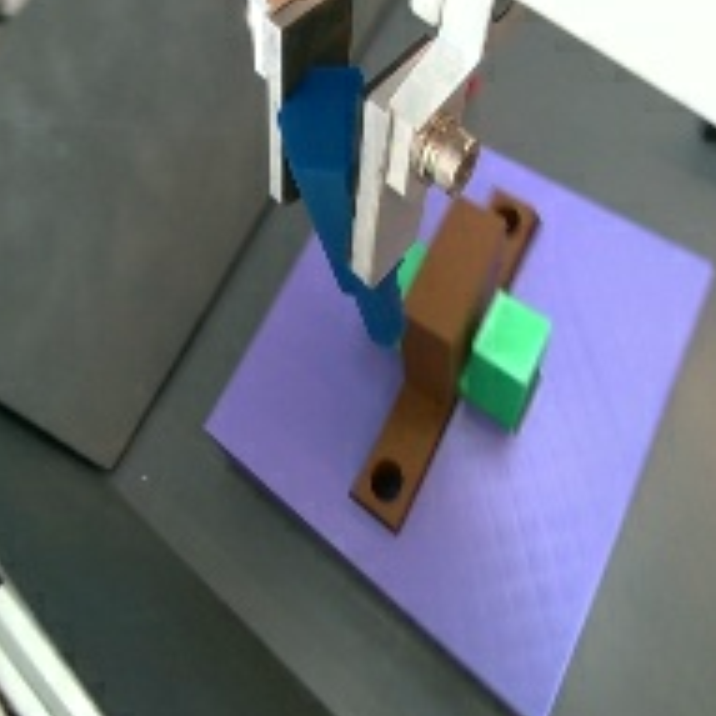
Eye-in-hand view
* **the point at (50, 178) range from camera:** 39.2 cm
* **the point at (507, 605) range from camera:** 32.4 cm
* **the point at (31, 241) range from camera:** 38.7 cm
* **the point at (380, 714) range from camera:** 36.3 cm
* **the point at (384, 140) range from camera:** 11.9 cm
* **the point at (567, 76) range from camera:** 49.5 cm
